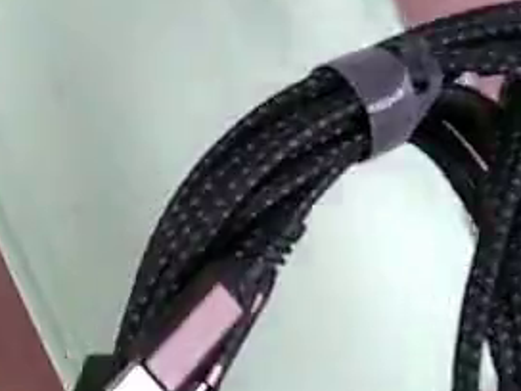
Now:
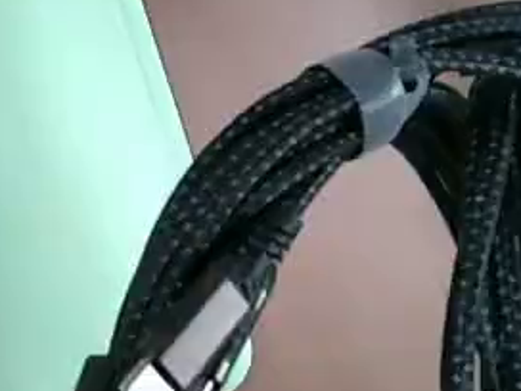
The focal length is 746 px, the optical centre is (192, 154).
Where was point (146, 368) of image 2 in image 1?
moved
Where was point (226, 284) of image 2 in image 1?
moved
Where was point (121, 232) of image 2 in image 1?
[342, 211]
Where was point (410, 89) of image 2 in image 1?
moved
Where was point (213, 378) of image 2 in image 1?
on the gripper
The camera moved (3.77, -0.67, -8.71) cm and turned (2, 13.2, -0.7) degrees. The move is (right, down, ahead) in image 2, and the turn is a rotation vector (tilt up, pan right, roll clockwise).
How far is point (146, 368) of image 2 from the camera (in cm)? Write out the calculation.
Same point in image 1: it moved, so can't triangulate
Depth by eye ≈ 13.6 cm
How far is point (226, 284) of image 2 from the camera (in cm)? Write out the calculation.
Same point in image 1: it moved, so can't triangulate
Depth by eye ≈ 14.7 cm
